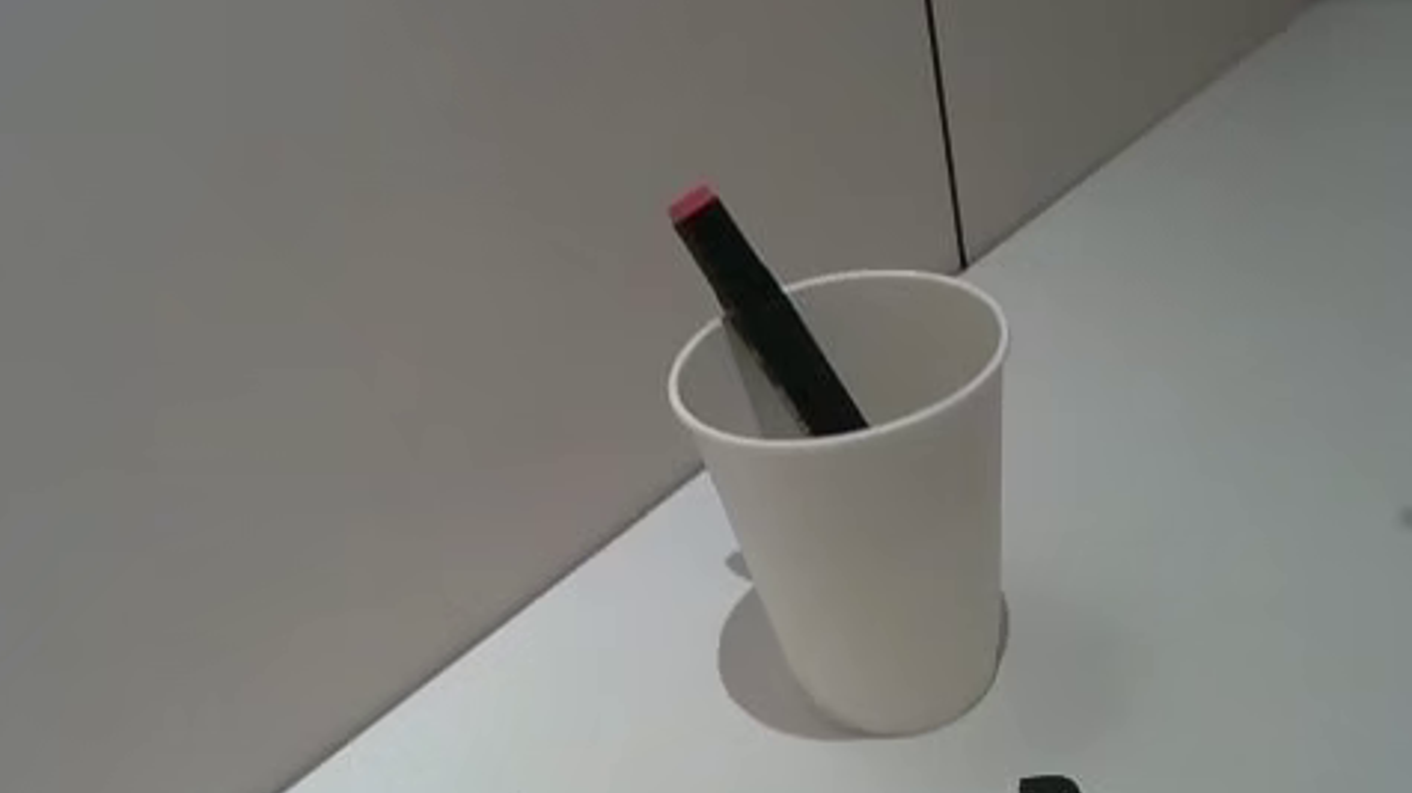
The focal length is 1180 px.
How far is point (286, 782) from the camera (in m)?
0.38
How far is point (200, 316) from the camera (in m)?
0.32
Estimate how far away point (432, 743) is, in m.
0.39
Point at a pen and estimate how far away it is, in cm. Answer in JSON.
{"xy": [756, 304], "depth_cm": 32.2}
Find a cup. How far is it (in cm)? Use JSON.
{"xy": [866, 533], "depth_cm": 29.1}
